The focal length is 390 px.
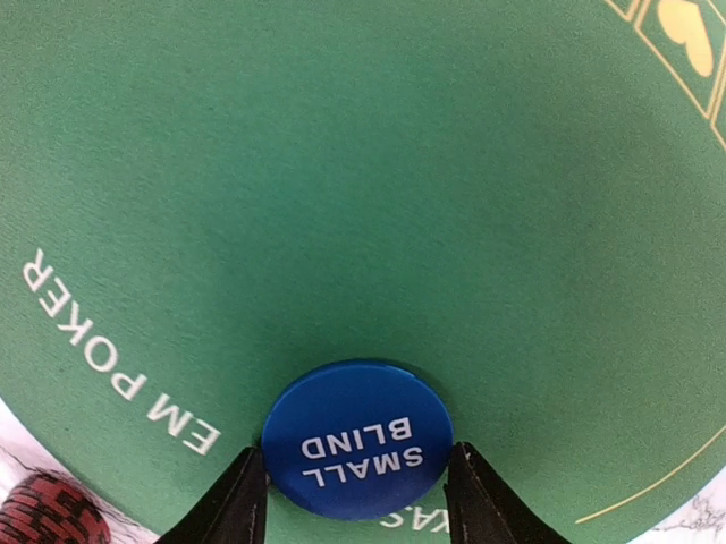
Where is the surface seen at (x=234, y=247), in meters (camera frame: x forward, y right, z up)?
(0.085, -0.027, 0.005)

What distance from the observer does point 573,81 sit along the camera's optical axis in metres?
0.084

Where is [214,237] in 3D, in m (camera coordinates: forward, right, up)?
(0.084, -0.031, 0.007)

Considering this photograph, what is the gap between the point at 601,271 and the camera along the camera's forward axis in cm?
9.3

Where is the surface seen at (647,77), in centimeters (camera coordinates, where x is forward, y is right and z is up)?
(8.5, 8.9, 5.8)

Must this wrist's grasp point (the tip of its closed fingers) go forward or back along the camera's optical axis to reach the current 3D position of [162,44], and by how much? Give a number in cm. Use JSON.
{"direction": "back", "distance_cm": 1.8}

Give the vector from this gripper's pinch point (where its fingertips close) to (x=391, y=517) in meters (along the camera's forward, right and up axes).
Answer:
(0.006, 0.010, -0.022)

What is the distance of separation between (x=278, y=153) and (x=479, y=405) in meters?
0.080

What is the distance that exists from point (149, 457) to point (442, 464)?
8.1cm

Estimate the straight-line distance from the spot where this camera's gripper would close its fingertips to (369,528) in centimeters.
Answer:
2.8

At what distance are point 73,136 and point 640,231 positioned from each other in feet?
0.512

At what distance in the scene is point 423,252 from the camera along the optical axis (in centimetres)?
8.8

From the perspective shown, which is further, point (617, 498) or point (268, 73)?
point (617, 498)

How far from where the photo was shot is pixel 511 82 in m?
0.083

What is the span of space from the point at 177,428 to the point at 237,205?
60 millimetres

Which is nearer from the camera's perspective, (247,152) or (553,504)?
(247,152)

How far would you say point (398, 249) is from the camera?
0.288ft

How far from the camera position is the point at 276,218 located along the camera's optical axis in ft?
0.277

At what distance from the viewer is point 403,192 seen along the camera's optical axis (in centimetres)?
8.6

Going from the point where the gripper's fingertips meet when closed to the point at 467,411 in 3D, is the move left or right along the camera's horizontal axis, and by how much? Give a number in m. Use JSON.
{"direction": "right", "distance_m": 0.029}

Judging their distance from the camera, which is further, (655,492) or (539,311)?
(655,492)

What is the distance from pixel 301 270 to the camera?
8.7 centimetres

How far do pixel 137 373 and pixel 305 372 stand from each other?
0.044 m

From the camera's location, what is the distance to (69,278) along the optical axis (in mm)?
82

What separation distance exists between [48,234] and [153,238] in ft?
0.108
